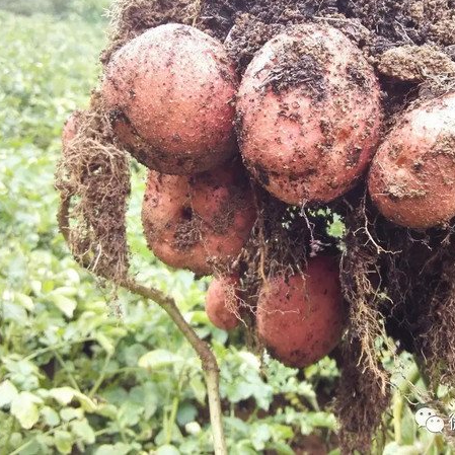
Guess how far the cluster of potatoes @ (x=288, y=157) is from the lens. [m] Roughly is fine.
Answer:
0.36 m.
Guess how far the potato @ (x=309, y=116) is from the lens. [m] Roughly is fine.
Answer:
0.36 m.
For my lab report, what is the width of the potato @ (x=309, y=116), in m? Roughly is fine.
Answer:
The potato @ (x=309, y=116): about 0.07 m.
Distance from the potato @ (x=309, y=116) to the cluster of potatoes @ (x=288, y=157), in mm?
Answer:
~23 mm
